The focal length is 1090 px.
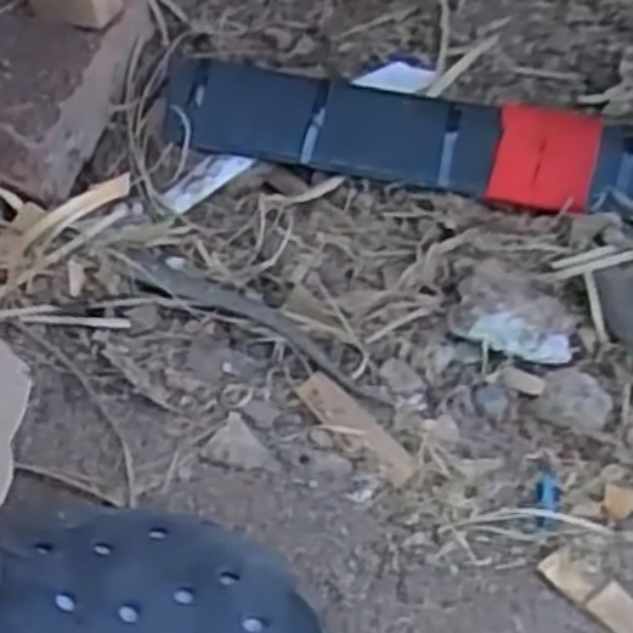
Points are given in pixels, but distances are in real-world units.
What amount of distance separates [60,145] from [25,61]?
67 mm

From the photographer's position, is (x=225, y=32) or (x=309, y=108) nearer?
(x=309, y=108)

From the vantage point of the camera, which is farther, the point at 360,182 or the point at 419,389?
the point at 360,182

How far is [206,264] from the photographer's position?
22.10 inches

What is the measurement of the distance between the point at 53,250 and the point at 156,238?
5.6 cm

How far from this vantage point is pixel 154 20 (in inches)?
26.96

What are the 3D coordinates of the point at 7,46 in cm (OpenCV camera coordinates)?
(-17.7, -15.5, 61.9)

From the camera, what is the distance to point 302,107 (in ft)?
2.003

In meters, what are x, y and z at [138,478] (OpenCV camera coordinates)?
(-0.082, 0.075, 0.496)

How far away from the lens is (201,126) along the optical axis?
0.610m

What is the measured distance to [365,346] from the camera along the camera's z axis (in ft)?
1.732

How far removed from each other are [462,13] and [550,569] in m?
0.384

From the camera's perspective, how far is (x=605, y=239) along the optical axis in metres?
0.573

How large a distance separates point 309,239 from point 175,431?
131mm

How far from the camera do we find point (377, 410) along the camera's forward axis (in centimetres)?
51.7

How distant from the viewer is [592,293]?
0.553 m

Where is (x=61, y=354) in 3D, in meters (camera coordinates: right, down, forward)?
(-0.126, 0.019, 0.531)

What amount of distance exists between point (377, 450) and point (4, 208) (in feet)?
0.779

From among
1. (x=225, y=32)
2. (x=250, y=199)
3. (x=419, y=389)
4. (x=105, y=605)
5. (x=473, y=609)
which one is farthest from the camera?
(x=225, y=32)

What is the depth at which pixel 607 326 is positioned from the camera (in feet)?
1.779

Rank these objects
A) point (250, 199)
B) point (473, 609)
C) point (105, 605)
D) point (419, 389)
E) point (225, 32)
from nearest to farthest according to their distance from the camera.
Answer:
point (105, 605), point (473, 609), point (419, 389), point (250, 199), point (225, 32)

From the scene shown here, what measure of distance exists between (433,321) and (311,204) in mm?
99
